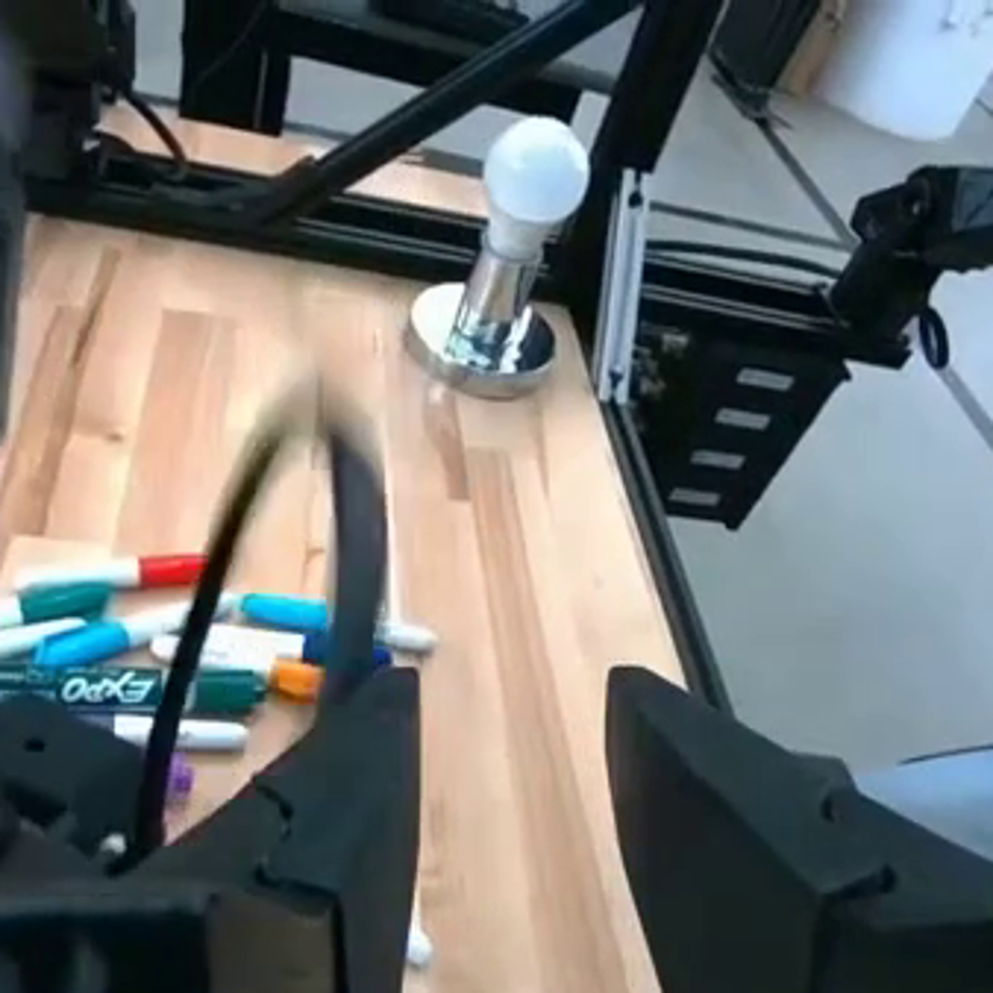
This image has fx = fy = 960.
<question>how far is the blue marker at (280, 612) off the gripper centerline, left or right? A rough figure will do.</question>
<answer>Maybe 8 centimeters left.</answer>
<question>In gripper-forward terms, how far away is the blue marker at (280, 612) from the tips? A rough figure will do.</question>
<answer>About 28 centimeters.</answer>
